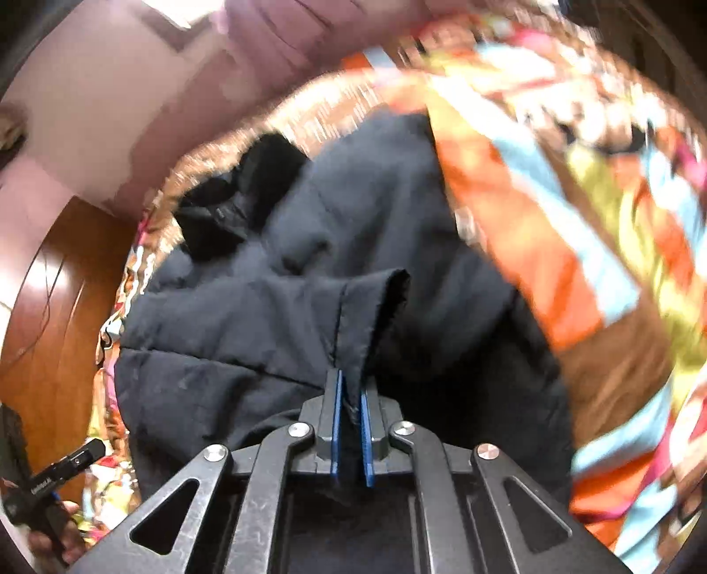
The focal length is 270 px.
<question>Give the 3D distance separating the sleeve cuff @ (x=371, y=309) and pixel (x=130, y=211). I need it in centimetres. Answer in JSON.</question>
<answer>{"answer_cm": 152.9}</answer>
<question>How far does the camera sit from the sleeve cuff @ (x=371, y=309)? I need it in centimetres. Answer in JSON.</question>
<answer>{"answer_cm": 11.1}</answer>
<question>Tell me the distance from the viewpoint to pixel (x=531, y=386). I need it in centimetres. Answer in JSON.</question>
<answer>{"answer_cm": 12.3}</answer>
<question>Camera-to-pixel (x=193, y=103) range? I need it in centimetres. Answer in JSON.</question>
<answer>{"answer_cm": 70.3}</answer>
